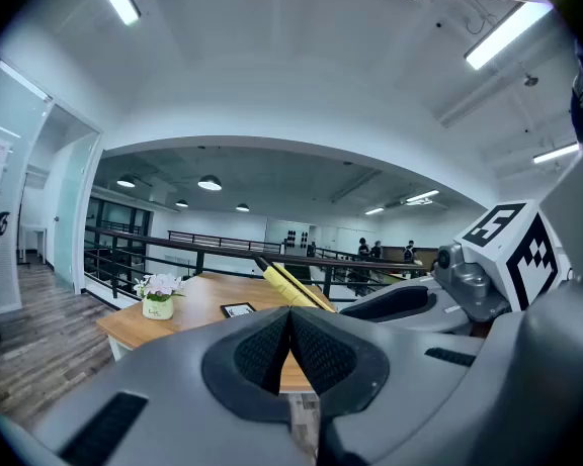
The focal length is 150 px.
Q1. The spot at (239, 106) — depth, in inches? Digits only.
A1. 54.9

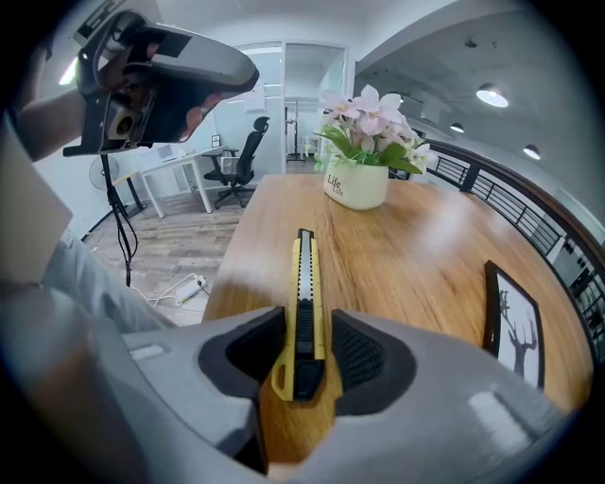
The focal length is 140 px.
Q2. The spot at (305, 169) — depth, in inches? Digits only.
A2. 134.1

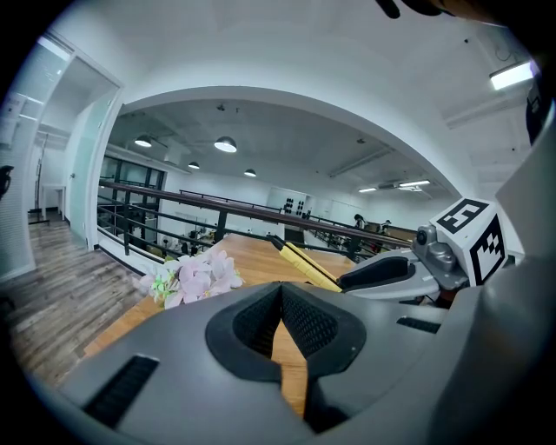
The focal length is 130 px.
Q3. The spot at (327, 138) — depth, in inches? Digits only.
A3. 137.1

